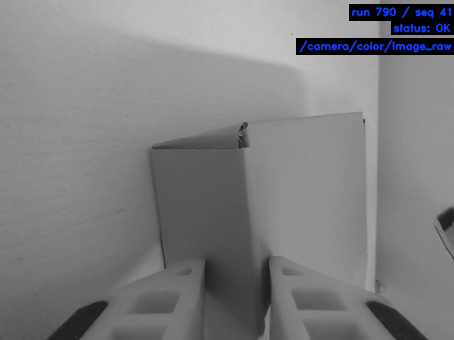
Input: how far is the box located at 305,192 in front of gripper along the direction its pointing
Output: Approx. 3.0 cm.
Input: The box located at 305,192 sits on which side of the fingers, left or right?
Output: Right.
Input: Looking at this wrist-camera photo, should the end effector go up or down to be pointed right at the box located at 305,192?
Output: Up.
